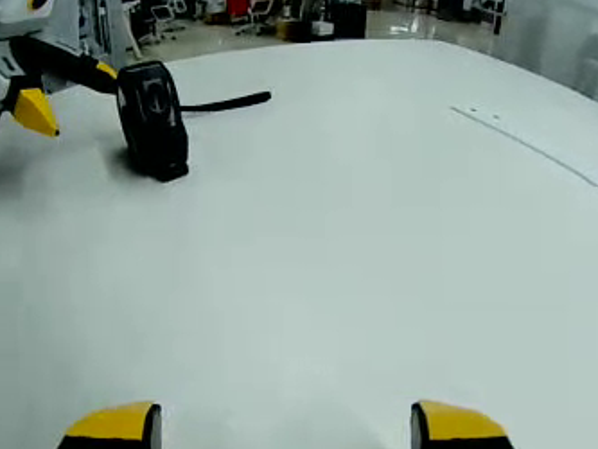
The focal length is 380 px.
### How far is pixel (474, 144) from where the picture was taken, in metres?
0.383 m

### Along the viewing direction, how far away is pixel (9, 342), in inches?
6.3 in

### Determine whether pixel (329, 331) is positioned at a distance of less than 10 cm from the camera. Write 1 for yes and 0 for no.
0

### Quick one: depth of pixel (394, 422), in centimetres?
14.7 cm

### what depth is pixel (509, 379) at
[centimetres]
16.1 cm

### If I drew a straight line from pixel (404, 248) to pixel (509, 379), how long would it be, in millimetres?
108 mm

